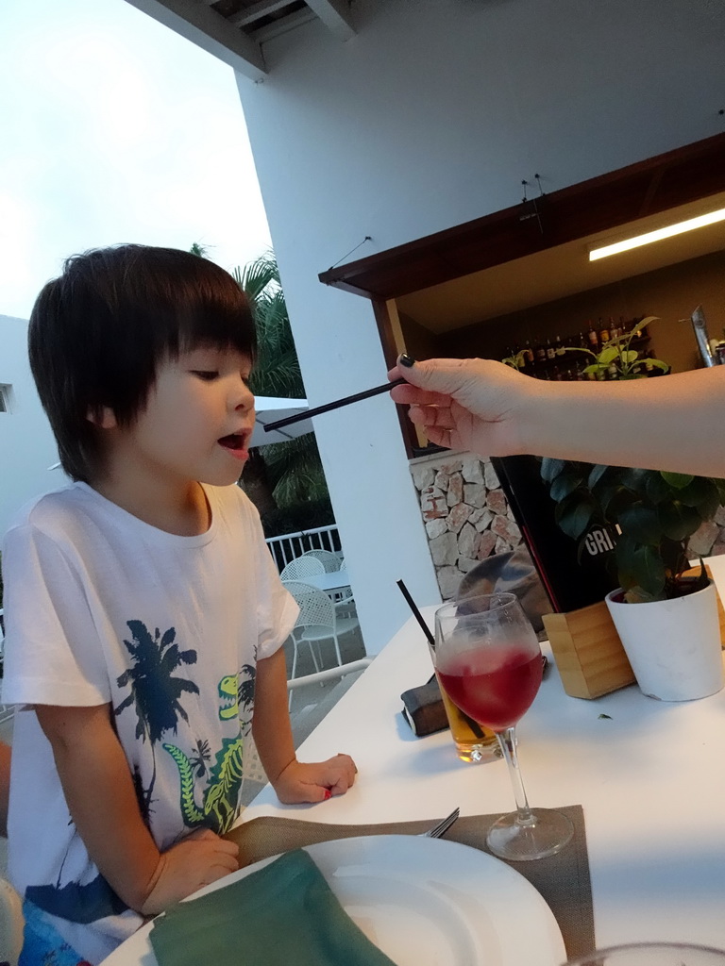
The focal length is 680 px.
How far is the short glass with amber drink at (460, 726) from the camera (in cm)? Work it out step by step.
Edges: (440, 684), (467, 762)
True size ≈ 10.1 cm
Apparent size = √((467 − 440)² + (762 − 684)²) = 83 px
Distance from the camera = focal length × true size / apparent size = 680 × 10.1 / 83 = 82.7 cm
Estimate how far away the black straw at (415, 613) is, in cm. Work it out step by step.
Edges: (398, 580), (434, 647)
True size ≈ 11.4 cm
Apparent size = √((434 − 398)² + (647 − 580)²) = 76 px
Distance from the camera = focal length × true size / apparent size = 680 × 11.4 / 76 = 102.0 cm
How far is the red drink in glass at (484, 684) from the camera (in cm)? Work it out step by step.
Edges: (439, 676), (542, 676)
True size ≈ 10.3 cm
Apparent size = 542 − 439 = 103 px
Distance from the camera = focal length × true size / apparent size = 680 × 10.3 / 103 = 68.0 cm
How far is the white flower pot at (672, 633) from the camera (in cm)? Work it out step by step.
Edges: (661, 600), (674, 702)
True size ≈ 12.3 cm
Apparent size = √((674 − 661)² + (702 − 600)²) = 103 px
Distance from the camera = focal length × true size / apparent size = 680 × 12.3 / 103 = 81.2 cm
